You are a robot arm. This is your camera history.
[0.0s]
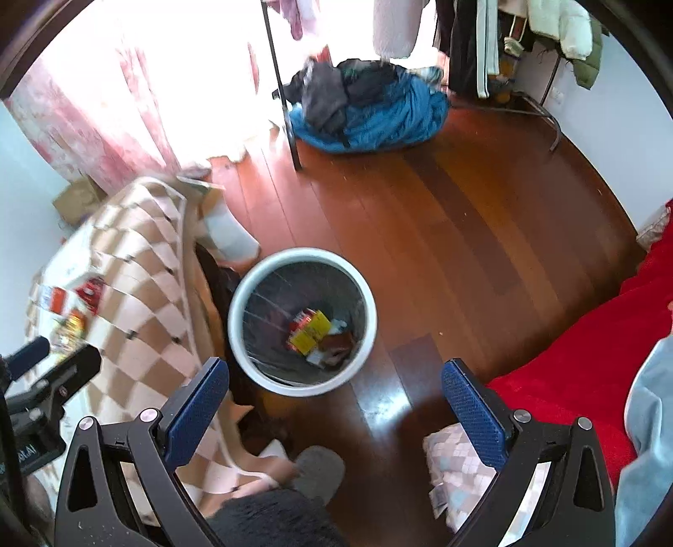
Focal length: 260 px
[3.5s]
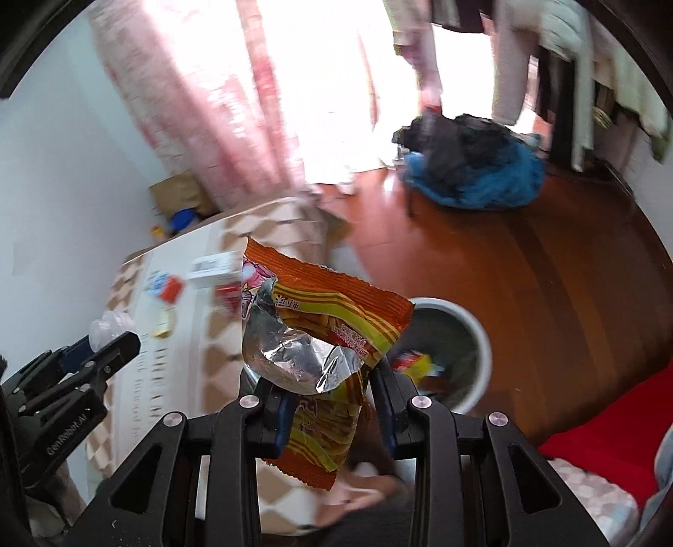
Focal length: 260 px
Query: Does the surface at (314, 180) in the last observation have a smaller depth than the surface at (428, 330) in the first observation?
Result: no
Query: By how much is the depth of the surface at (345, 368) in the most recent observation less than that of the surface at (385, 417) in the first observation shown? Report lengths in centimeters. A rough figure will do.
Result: 50 centimeters
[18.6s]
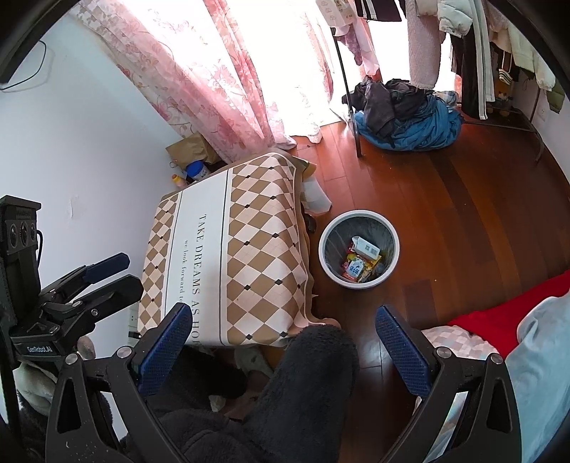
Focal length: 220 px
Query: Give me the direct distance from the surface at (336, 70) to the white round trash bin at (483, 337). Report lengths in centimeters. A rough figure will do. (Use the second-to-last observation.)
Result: approx. 98 centimeters
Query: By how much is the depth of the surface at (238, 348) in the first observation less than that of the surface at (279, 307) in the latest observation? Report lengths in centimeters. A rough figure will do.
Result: 6 centimeters
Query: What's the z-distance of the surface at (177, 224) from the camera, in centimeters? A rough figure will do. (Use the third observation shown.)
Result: approx. 73 centimeters
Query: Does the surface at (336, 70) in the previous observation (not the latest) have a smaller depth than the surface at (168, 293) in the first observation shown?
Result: no
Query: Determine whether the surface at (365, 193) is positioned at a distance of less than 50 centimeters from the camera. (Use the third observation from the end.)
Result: no
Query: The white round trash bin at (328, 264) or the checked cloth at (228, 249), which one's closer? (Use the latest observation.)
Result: the checked cloth
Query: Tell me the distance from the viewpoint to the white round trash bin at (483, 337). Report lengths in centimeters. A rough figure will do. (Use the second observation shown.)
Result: approx. 43 centimeters
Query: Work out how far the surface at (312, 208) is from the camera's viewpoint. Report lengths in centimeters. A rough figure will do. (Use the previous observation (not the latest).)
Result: approx. 55 centimeters
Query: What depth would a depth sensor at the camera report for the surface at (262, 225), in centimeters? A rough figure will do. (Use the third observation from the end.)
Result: approx. 83 centimeters
